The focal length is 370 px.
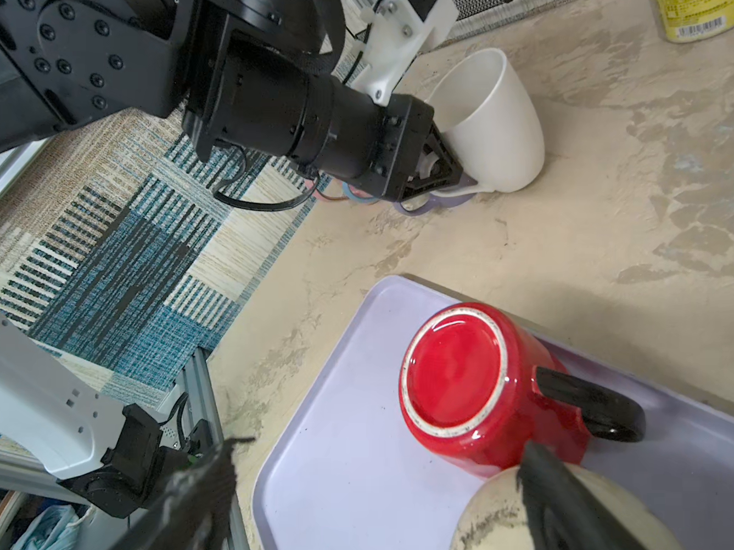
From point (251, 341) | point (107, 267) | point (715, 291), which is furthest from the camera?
point (107, 267)

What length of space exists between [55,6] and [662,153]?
38.4cm

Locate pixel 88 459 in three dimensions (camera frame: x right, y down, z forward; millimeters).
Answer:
(-266, 165, 372)

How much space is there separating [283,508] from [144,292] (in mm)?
500

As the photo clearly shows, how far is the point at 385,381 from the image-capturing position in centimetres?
36.0

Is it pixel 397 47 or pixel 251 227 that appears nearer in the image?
pixel 397 47

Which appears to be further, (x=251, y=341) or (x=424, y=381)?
(x=251, y=341)

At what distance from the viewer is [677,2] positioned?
0.940 feet

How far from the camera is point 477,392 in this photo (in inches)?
7.53

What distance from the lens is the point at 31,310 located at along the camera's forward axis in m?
0.63

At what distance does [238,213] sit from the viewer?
739 millimetres

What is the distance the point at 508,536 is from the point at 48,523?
86.9cm

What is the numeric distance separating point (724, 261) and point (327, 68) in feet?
0.86

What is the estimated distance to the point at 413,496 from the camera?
11.14 inches

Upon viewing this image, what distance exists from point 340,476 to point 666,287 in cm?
29.0

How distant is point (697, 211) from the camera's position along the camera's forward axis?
0.24 m

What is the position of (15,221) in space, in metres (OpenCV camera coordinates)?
(-0.543, -0.079, 0.586)

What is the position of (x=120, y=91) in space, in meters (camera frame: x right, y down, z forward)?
(-0.122, -0.086, 0.183)

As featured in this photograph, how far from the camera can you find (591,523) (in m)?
0.07

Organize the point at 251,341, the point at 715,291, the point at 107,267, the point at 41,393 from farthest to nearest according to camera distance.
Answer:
the point at 107,267, the point at 251,341, the point at 41,393, the point at 715,291

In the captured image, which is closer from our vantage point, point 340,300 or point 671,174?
point 671,174

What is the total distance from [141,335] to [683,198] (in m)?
0.81

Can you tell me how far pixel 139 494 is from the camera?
418 mm
